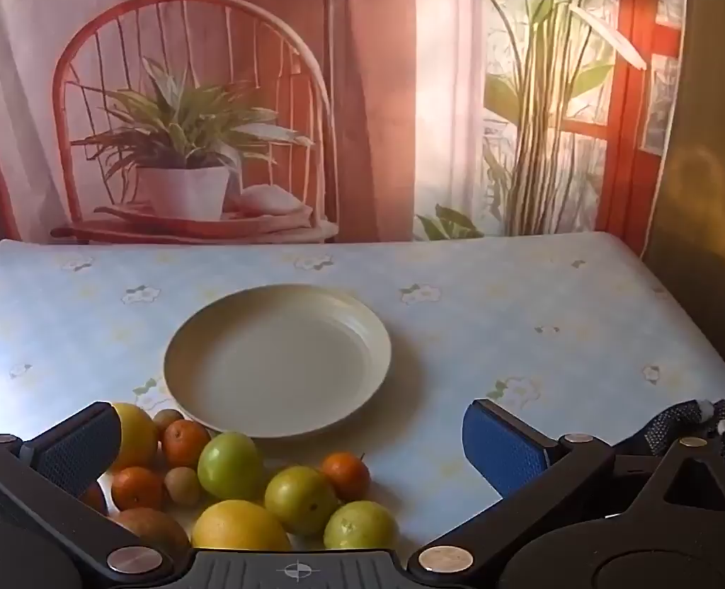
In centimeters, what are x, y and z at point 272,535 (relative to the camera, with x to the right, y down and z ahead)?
(-4.9, 14.2, 28.6)

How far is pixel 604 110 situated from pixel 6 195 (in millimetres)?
930

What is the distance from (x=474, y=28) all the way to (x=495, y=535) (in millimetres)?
663

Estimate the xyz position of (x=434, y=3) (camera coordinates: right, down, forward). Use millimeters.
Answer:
(99, -357, 583)

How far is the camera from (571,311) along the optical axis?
536mm

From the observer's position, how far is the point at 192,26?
0.587 m

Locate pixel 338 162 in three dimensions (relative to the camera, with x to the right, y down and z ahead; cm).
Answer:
(-3.1, -18.0, 70.9)

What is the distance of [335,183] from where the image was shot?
0.727 metres

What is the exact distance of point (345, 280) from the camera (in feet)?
1.935

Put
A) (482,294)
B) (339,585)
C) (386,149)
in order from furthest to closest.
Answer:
(386,149), (482,294), (339,585)

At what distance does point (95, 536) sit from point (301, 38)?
25.61 inches

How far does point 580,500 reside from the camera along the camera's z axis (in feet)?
0.250

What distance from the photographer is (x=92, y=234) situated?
77.2 cm

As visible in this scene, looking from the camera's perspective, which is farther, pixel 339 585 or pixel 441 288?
pixel 441 288

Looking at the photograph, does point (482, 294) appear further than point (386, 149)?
No

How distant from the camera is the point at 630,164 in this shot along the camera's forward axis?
69.8cm

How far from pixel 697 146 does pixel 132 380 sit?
78.8cm

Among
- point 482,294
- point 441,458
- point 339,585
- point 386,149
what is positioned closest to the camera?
point 339,585

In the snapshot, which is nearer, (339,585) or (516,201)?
(339,585)

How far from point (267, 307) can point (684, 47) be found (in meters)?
0.665

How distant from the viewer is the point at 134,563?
0.054m

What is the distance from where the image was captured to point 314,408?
42.6cm

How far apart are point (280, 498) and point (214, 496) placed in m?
0.054
